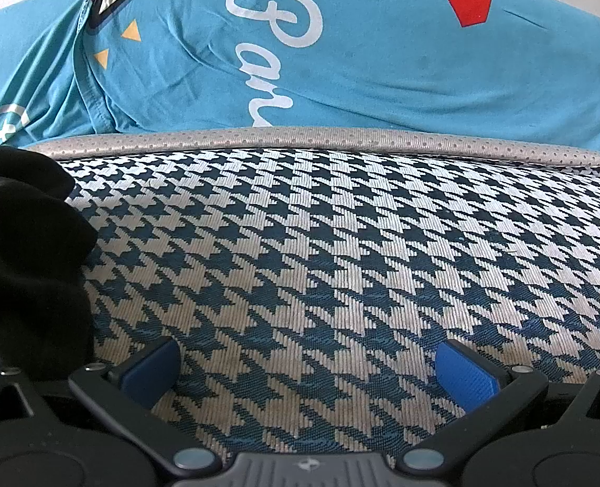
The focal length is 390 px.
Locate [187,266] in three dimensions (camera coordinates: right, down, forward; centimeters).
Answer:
(-5.5, 1.1, 18.6)

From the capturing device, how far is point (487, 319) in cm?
15.9

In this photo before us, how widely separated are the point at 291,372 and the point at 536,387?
93 millimetres

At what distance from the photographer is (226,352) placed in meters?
0.150

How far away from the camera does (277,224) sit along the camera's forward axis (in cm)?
21.1

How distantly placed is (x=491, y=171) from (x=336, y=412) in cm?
22.6

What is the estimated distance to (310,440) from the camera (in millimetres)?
122

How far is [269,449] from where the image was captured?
12.0 cm

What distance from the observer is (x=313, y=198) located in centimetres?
23.1

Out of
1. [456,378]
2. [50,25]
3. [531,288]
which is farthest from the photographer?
[50,25]

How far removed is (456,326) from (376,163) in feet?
0.492

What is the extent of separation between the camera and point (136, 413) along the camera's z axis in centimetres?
6.8

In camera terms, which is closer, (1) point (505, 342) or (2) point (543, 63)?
(1) point (505, 342)

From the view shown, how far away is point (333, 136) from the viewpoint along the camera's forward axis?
11.92 inches

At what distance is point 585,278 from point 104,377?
228mm

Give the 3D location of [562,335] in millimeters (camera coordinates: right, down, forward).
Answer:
(122, 42, 148)

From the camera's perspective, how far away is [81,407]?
0.240 ft

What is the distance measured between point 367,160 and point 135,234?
0.547 ft

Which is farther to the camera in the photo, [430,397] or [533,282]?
[533,282]

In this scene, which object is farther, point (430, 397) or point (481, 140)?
point (481, 140)

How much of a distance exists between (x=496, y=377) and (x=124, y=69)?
1.153 ft

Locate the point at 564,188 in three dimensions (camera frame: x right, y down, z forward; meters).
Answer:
(0.210, -0.045, 0.258)

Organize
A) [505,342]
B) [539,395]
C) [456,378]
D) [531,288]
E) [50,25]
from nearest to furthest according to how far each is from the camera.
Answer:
[539,395], [456,378], [505,342], [531,288], [50,25]
